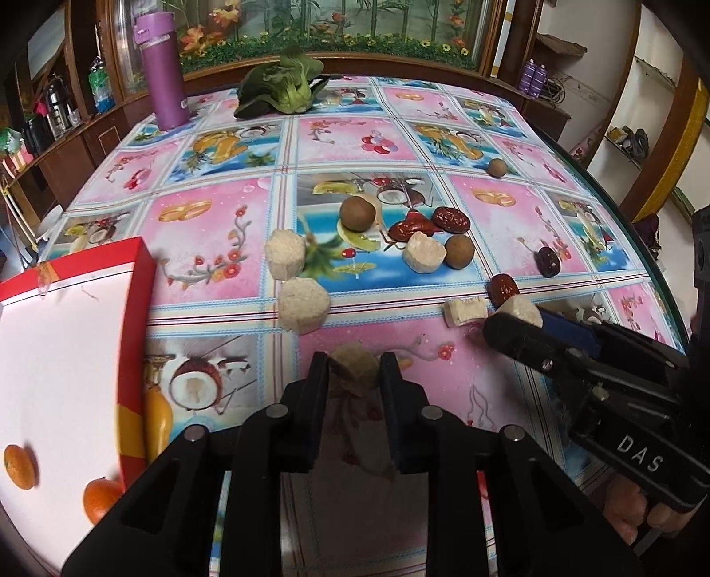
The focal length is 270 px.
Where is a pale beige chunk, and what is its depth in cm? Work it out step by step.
Pixel: (284, 249)
Opposite edges: (265, 254), (305, 254)
Apparent size = 305 - 265 = 40 px
Real size ~ 2.4 cm
Depth = focal length * real size / apparent size = 270 * 2.4 / 40 = 16.2 cm
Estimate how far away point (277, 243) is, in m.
0.157
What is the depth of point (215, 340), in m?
0.139
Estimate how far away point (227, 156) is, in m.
0.247
